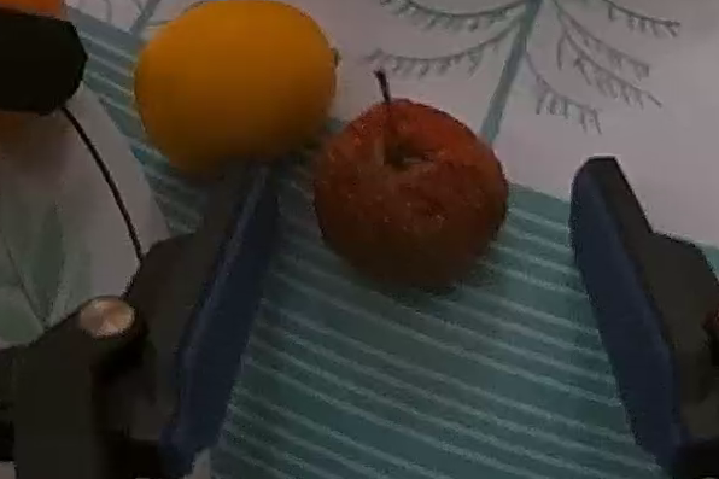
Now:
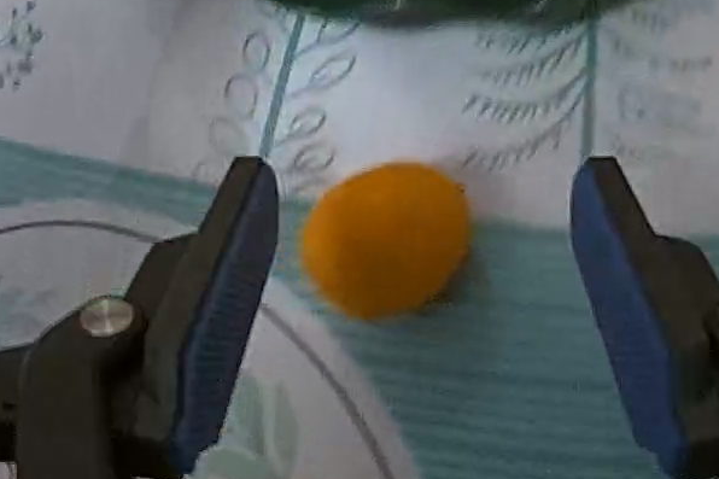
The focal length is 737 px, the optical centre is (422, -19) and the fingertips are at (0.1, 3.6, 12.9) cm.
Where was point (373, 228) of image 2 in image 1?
[212, 67]
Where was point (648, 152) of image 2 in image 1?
[578, 106]
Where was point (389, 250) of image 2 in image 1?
[221, 96]
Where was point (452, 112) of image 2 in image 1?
[368, 4]
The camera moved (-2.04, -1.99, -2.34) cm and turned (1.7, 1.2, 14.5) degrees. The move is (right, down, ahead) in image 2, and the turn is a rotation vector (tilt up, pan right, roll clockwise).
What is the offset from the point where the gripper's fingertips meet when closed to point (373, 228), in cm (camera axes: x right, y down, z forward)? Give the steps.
Match in image 1: (212, 67)
Lens distortion: small
With the camera's turn undone = (212, 67) rotated by (-1.7, -1.2, -14.5) degrees = (226, 142)
Parallax in x = 226 - 373 = -147 px
Pixels from centre = 226 - 422 = -196 px
Depth = (focal length × move right - pixels from centre × move ahead) / parallax = (737 × (-2.04) - (-196) × (-2.34)) / (-147) = (-1503.48 - 458.64) / (-147) = -1962.12 / (-147) = 13.3 cm
Right of the camera = (x - centre x) × depth / focal length = (373 - 422) × 13.3 / 737 = -0.9 cm
Down from the camera = (y - centre y) × depth / focal length = (228 - (-19)) × 13.3 / 737 = 4.5 cm
Offset = (right, down, depth) - fingertips = (-0.9, 4.5, 13.3) - (0.1, 3.6, 12.9) = (-1.0, 0.9, 0.4) cm
Would closing now pinch that exact spot? maybe
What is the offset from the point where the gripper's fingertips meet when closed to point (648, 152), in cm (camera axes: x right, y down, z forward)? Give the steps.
Match in image 1: (578, 106)
Lens distortion: too large to triangulate
Depth by eye ≈ 16.5 cm
Right of the camera ≈ 5.3 cm
Down from the camera ≈ 4.0 cm
Offset = (right, down, depth) - fingertips = (5.3, 4.0, 16.5) - (0.1, 3.6, 12.9) = (5.2, 0.4, 3.6) cm
Would closing now pinch that exact spot? no
